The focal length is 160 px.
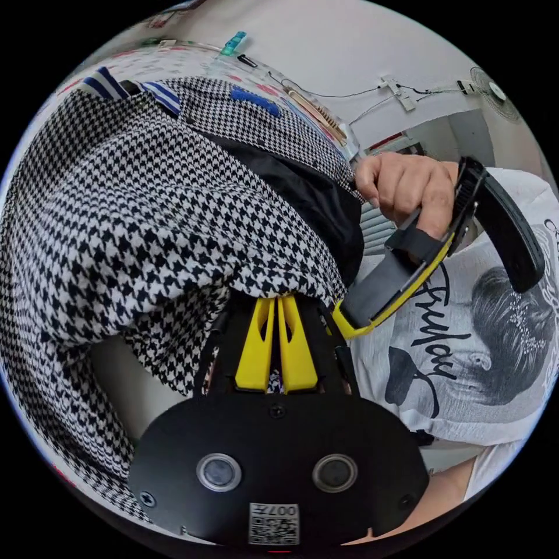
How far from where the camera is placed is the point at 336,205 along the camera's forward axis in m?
0.240

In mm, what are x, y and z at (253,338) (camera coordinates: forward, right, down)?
(79, -15, 27)

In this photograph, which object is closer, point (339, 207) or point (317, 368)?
point (317, 368)

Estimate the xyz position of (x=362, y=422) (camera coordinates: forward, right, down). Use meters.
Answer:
(0.041, 0.027, 0.047)

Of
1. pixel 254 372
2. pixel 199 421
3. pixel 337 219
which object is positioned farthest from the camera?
pixel 337 219

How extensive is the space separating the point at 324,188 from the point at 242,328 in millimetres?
260

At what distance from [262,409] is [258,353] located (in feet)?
0.093

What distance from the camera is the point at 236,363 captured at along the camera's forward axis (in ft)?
0.218

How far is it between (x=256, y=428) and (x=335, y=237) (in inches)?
9.63

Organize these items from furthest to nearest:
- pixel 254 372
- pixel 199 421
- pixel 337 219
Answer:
pixel 337 219
pixel 254 372
pixel 199 421

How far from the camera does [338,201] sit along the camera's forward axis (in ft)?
0.793

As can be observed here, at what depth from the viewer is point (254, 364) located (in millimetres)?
67

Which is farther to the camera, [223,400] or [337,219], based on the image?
[337,219]

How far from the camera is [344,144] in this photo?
809 millimetres

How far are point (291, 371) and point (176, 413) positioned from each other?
50mm

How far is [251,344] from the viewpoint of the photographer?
7.6 cm

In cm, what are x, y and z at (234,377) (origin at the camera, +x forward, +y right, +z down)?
(6.2, -2.1, 3.9)

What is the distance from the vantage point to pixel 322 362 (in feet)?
0.227

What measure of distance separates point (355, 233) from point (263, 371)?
27.0 centimetres

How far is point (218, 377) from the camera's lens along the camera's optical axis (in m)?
0.060

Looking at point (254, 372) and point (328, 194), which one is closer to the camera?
point (254, 372)

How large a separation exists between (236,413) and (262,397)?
0.036 ft

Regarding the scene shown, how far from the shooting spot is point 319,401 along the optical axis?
0.048 meters
